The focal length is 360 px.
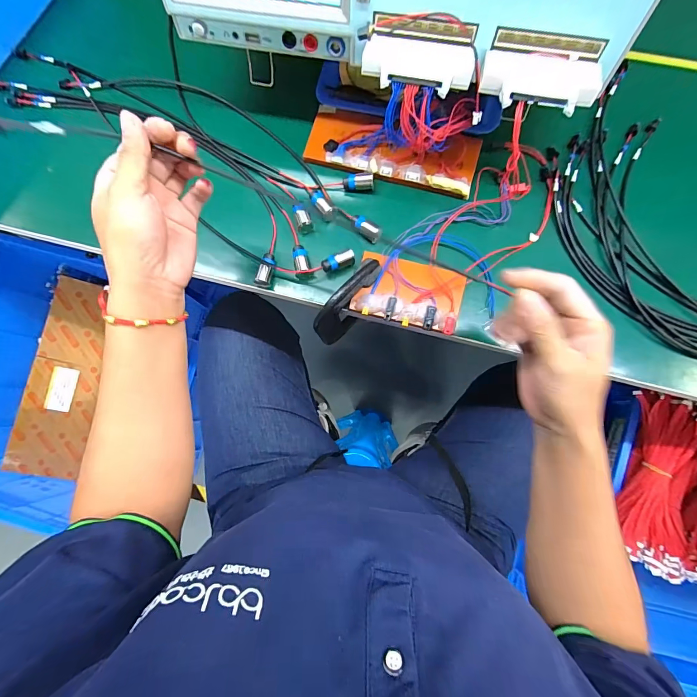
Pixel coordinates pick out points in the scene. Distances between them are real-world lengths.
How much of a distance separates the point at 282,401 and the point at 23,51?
0.59 meters

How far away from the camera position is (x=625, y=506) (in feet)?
1.73

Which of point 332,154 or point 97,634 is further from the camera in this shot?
point 332,154

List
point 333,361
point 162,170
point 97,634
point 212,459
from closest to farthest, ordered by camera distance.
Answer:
point 97,634, point 162,170, point 212,459, point 333,361

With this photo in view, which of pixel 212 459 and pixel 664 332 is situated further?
pixel 212 459

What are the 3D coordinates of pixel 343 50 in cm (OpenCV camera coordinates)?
(-0.5, -29.0, 35.2)

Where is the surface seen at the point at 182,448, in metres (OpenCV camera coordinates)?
(-0.155, 0.093, 0.337)

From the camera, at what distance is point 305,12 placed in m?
0.33

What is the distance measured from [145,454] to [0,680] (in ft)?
0.55

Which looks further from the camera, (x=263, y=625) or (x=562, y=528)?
(x=562, y=528)

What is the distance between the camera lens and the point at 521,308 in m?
0.28

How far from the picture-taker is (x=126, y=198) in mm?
259

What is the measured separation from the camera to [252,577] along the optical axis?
0.21 metres

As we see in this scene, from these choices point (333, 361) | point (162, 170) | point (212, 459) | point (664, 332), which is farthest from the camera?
point (333, 361)

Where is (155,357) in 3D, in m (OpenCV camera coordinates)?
(-0.159, 0.008, 0.298)

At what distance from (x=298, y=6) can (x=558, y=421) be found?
428 mm

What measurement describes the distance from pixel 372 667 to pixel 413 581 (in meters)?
0.05

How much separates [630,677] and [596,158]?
48.4 cm

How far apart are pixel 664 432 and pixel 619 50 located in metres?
0.50

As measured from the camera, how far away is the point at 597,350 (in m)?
0.28

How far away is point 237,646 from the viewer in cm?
18.0

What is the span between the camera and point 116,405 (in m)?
0.30

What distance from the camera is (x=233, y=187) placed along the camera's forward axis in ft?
1.44
